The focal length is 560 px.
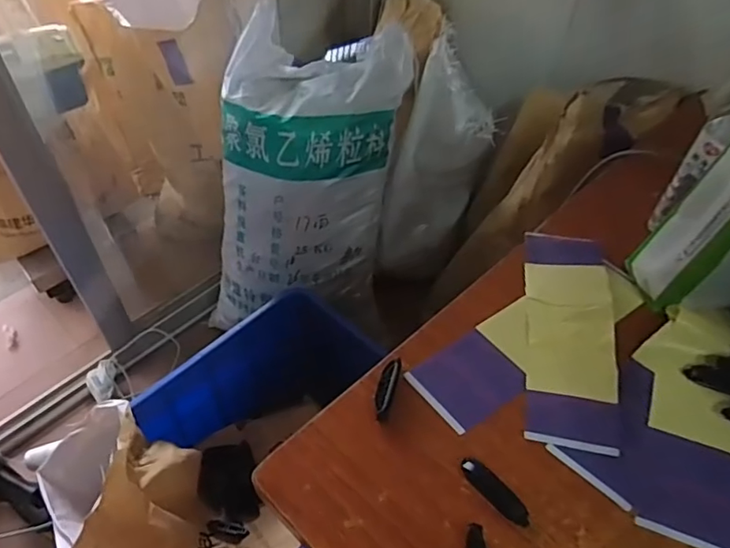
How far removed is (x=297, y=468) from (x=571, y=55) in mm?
1123

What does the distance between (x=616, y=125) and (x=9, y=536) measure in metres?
1.37

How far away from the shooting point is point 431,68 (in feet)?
3.72

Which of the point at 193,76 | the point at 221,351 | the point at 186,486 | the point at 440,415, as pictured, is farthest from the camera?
the point at 193,76

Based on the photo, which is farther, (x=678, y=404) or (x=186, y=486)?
(x=186, y=486)

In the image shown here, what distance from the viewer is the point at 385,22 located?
117.0 centimetres

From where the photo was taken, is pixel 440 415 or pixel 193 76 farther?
pixel 193 76

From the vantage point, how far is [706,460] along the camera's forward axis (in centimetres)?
57.6

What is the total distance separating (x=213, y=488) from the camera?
3.325 feet

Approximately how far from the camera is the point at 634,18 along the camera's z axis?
119.3 cm

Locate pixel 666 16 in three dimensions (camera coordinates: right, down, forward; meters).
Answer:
(0.530, -0.450, 1.144)

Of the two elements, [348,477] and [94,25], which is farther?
[94,25]

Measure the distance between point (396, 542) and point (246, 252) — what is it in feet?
2.54

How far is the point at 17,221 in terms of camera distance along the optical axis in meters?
1.29

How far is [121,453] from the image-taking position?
28.33 inches

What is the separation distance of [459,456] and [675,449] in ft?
0.70

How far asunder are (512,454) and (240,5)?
1.32m

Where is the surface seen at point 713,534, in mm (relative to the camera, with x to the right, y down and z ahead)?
(318, 243, 528)

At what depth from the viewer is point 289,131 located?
104.4 cm

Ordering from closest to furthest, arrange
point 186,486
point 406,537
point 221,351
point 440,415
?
1. point 406,537
2. point 440,415
3. point 186,486
4. point 221,351

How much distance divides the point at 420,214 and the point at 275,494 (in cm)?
87.6

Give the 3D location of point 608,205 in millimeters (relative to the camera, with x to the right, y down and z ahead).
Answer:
(355, -94, 901)

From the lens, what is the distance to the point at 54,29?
0.99 metres
